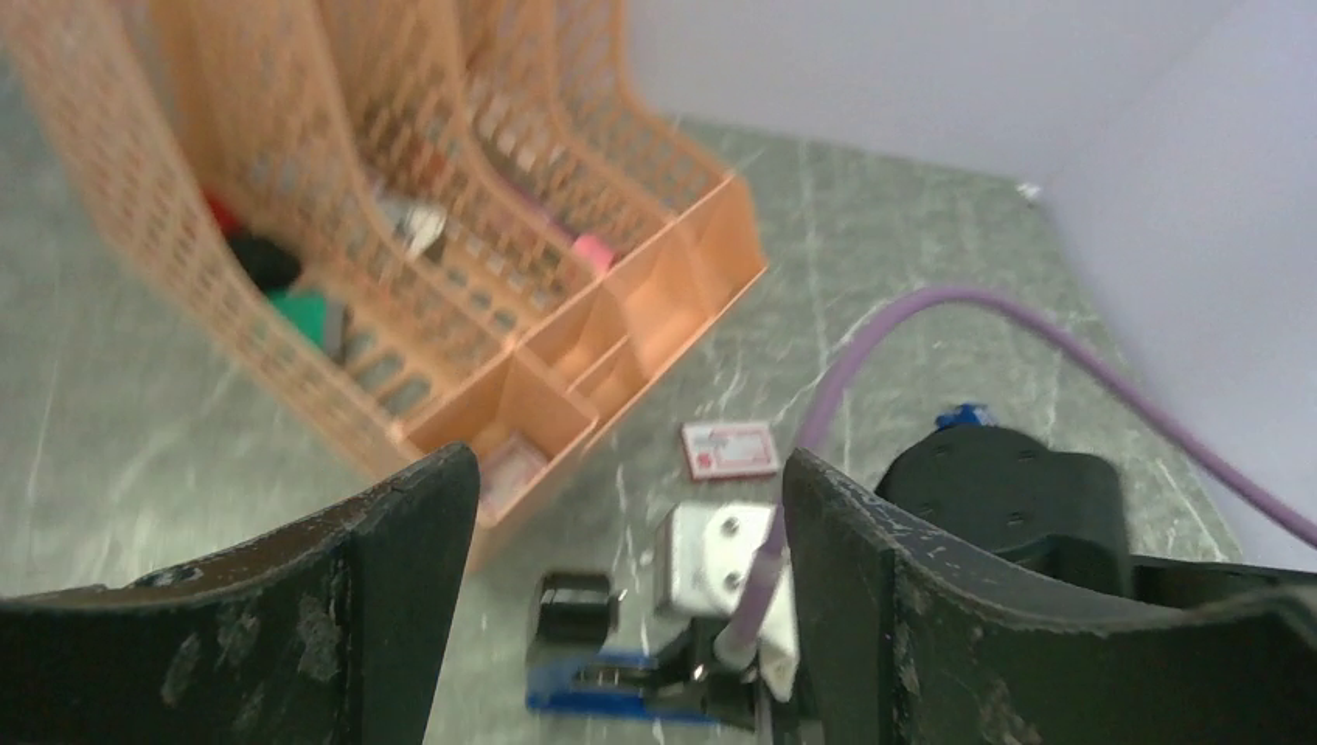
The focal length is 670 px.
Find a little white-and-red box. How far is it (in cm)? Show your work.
Location: (729, 446)
Edge pixels: (729, 422), (732, 476)
Span in pixels = sqrt((732 - 729)^2 + (476 - 422)^2) = 54 px
Actual span ≈ 4.0 cm
Distance = focal length * actual span / span in pixels = 670 * 4.0 / 54 = 49.6 cm
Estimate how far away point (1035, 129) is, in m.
0.791
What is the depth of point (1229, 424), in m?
0.681
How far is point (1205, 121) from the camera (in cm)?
70.7
